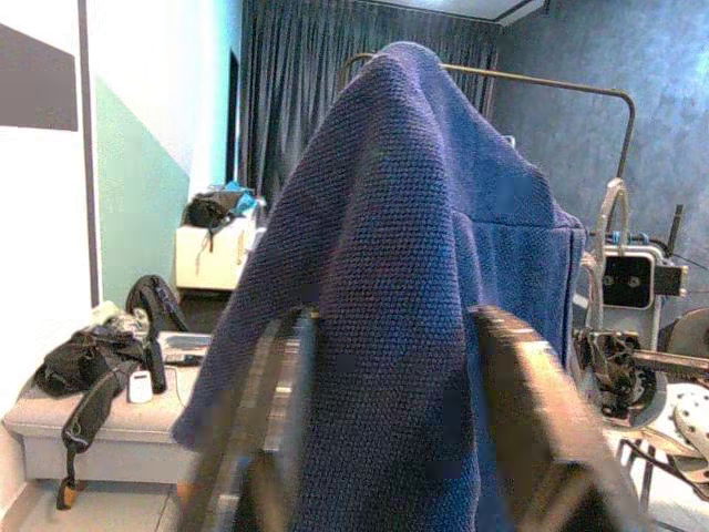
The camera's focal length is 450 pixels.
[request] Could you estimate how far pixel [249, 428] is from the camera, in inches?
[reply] 2.6 in
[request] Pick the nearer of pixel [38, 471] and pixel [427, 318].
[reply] Pixel [427, 318]
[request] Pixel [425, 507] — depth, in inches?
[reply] 3.6 in
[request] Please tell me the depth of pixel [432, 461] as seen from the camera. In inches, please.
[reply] 3.6 in
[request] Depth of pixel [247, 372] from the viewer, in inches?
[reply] 3.0 in
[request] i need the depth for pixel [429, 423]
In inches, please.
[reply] 3.6 in
